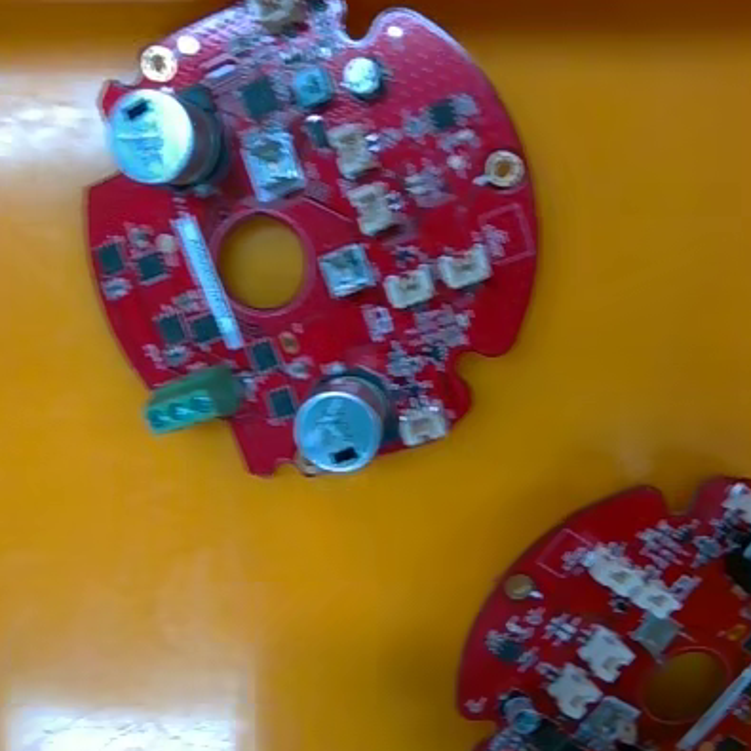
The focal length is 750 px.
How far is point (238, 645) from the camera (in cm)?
18.1
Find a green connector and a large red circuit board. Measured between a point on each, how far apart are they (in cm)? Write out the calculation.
Green connector: pixel (208, 394), depth ≈ 14.7 cm
Large red circuit board: pixel (432, 128), depth ≈ 13.6 cm
Difference across the image ≈ 6.4 cm
Depth difference = 14.7 - 13.6 = 1.1 cm
Total distance = sqrt(difference across the image^2 + depth difference^2) = sqrt(6.4^2 + 1.1^2) = 6.5 cm
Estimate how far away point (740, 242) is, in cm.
15.0
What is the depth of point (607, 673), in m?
0.16
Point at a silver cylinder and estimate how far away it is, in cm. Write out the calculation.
Pixel: (147, 137)
Edges: (107, 137), (221, 137)
Size in the image = 221 - 107 = 114 px
True size ≈ 2.1 cm
Depth = focal length * true size / size in the image = 750 * 2.1 / 114 = 13.8 cm
